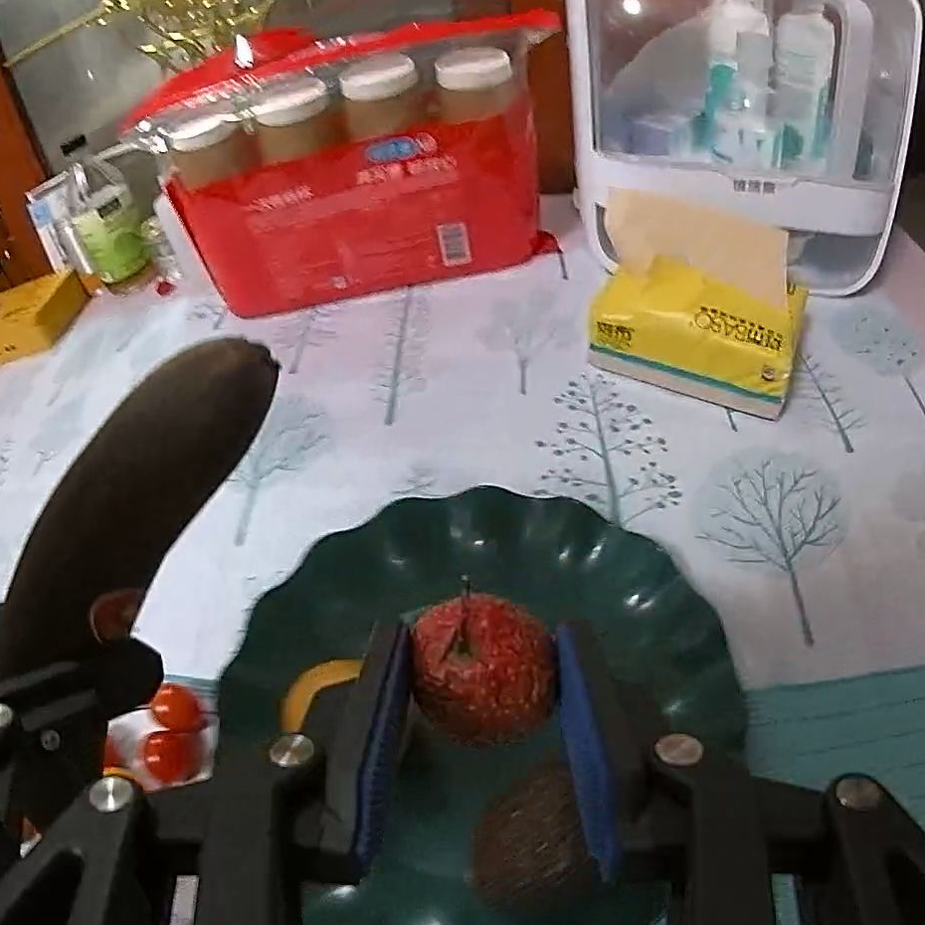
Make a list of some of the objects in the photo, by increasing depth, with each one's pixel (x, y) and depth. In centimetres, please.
1. red cherry tomato: [169, 757], 24.8 cm
2. yellow tissue pack: [700, 302], 34.6 cm
3. yellow box: [674, 326], 35.0 cm
4. red plastic jar package: [403, 156], 39.1 cm

